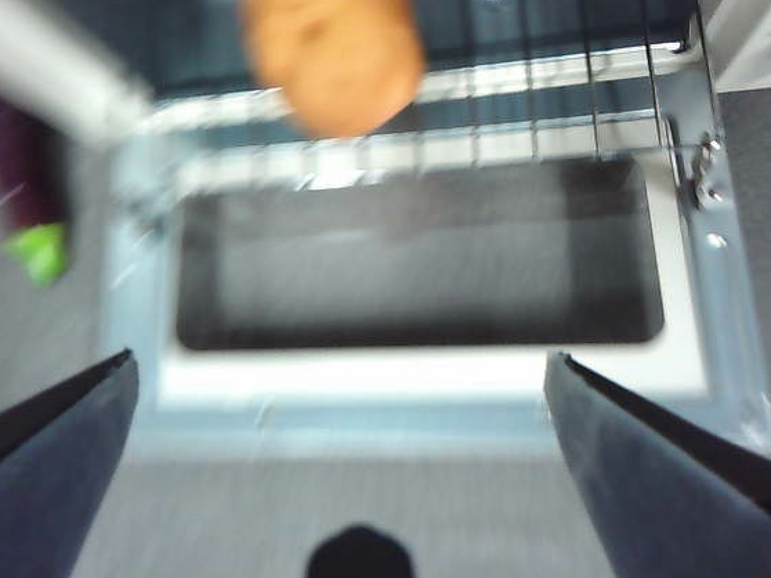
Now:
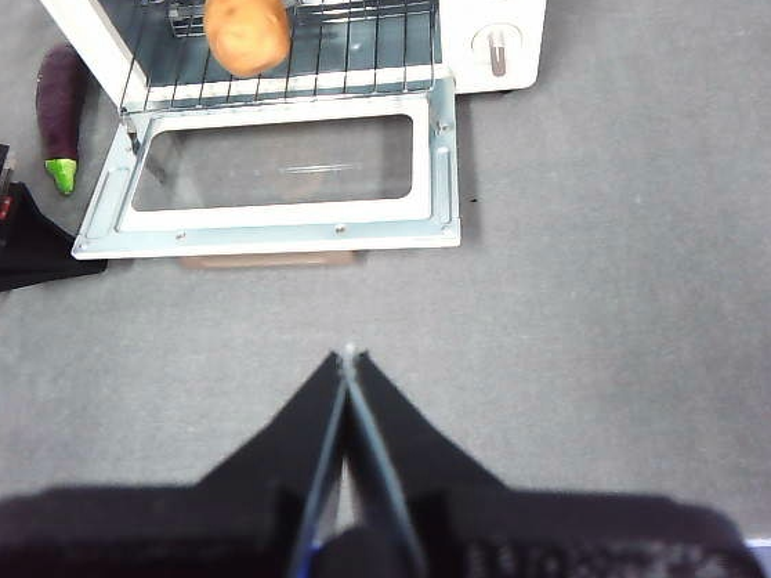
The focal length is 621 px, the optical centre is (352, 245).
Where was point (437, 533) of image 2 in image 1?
on the gripper
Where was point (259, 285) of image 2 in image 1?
[389, 457]
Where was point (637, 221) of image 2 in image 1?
out of view
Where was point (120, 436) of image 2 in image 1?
out of view
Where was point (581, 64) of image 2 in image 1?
out of view
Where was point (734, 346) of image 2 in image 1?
out of view
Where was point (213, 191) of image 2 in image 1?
[291, 278]
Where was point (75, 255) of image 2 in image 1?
hidden
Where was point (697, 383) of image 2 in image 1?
out of view
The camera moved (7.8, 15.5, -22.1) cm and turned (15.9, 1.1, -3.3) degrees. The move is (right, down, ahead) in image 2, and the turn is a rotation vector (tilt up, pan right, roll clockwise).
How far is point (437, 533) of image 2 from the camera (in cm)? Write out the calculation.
Match in image 1: it moves with the camera, so can't triangulate
Depth by eye: about 6.1 cm
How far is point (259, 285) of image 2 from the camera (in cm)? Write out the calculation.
Match in image 1: (389, 457)
Lens distortion: small
Corrected for the turn = (389, 457) rotated by (-15.9, -1.1, 3.3) degrees = (362, 677)
Shift in y = 677 - 285 = 392 px
Pixels from centre = 677 - 245 = 432 px
Depth = (focal length * move down - pixels from centre * move ahead) / shift = (621 * 15.5 - 432 * (-22.1)) / 392 = (9625.5 - (-9547.2)) / 392 = 19172.7 / 392 = 48.9 cm
